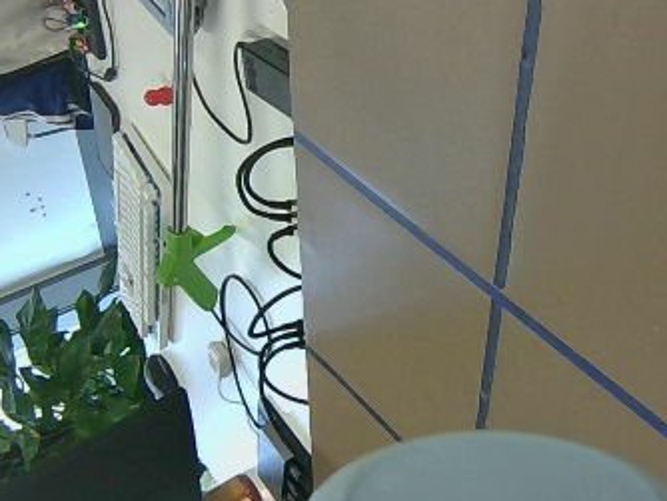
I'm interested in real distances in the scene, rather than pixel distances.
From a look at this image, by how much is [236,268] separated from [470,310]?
23.11 inches

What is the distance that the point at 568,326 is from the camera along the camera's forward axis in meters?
0.545

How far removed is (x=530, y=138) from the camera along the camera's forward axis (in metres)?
0.509

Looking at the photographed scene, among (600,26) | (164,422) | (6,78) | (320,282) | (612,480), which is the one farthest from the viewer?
(6,78)

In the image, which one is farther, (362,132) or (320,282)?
(320,282)

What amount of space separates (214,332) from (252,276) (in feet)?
0.784

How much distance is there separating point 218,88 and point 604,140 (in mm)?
614

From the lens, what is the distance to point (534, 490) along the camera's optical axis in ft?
0.443

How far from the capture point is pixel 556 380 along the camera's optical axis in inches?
22.66

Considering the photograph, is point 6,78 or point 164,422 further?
point 6,78

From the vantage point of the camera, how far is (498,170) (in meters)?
0.542

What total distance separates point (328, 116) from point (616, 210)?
272 millimetres

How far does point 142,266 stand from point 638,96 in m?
1.087

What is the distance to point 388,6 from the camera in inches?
22.45

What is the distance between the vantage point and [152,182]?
4.123 feet

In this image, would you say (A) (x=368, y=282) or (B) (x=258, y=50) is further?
(B) (x=258, y=50)

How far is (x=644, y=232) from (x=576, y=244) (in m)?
0.054

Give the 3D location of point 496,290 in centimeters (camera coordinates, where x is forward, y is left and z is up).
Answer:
(59.3, -10.5, -2.6)

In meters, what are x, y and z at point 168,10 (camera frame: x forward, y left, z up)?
(0.962, 0.166, 0.243)

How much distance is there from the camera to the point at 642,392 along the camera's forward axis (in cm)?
51.2

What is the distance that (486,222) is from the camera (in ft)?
1.884

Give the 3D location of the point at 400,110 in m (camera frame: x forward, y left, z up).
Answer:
(0.605, -0.044, 0.091)

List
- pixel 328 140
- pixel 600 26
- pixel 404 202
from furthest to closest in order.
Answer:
pixel 328 140 > pixel 404 202 > pixel 600 26
